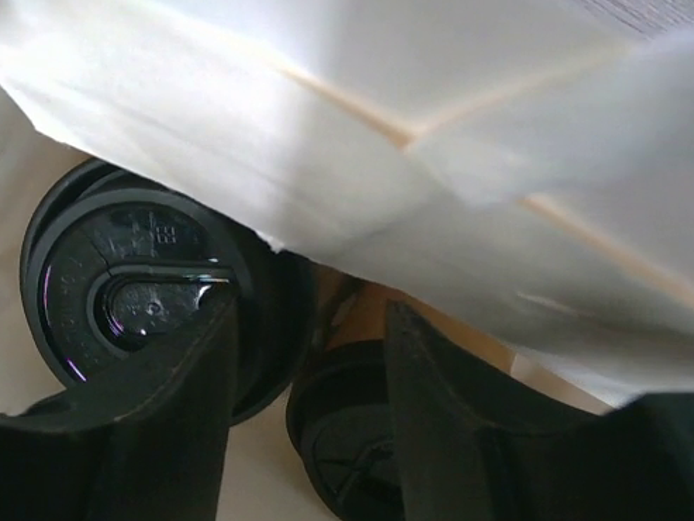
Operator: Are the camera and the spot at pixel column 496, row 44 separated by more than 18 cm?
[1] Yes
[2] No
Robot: 1
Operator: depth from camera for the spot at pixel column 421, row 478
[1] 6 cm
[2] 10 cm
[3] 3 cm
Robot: 2
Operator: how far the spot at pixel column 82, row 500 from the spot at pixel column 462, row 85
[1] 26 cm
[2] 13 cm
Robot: 1
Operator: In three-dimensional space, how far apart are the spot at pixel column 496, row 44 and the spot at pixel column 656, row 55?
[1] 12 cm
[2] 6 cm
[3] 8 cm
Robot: 3
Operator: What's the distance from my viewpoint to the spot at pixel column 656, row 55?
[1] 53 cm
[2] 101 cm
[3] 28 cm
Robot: 3
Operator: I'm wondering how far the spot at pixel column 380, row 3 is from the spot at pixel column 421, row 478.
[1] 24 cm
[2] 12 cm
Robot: 1
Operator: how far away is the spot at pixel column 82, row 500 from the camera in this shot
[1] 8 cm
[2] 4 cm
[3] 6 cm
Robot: 3
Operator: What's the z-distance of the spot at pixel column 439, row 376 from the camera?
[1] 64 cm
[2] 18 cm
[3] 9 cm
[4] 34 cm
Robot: 3
